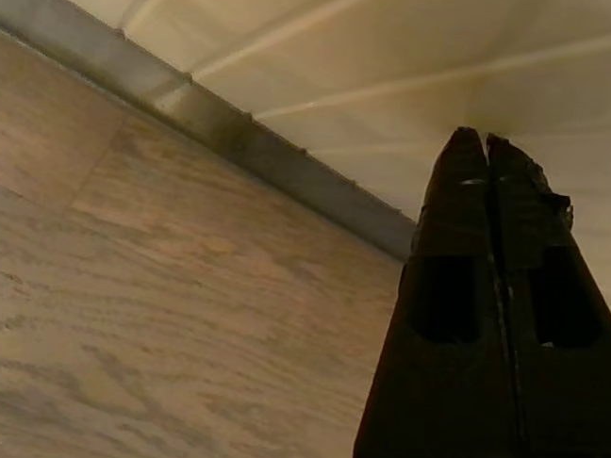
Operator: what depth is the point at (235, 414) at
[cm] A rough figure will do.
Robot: Looks like 50 centimeters.
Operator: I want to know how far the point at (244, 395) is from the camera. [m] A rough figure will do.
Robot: It's 0.50 meters away.
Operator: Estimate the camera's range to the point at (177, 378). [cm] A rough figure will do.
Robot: Roughly 48 centimeters from the viewpoint.
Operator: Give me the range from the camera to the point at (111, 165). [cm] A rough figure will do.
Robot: Around 45 centimeters.
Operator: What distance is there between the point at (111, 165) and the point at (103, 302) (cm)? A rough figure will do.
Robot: I get 9 centimeters.
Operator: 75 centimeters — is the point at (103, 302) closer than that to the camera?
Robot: Yes
